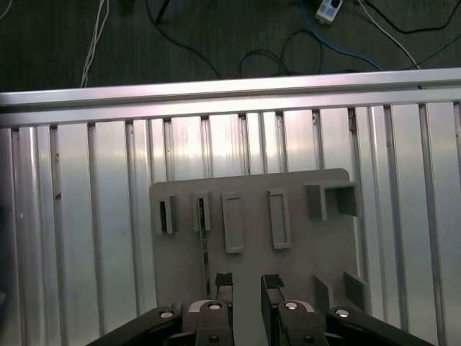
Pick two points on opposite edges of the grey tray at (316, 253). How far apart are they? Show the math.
Physical size: about 20.7 cm
Edges: (155, 268), (354, 252)
Apparent size = sqrt((354 - 155)^2 + (268 - 252)^2) = 200 px
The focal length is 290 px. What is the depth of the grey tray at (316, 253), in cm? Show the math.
Distance from the camera = focal length * physical size / apparent size = 290 * 20.7 / 200 = 30.0 cm
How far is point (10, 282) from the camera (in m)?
0.29
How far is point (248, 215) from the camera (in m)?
0.29
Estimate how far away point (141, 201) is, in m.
0.30
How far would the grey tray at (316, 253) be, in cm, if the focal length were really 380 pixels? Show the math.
Distance from the camera = focal length * physical size / apparent size = 380 * 20.7 / 200 = 39.3 cm
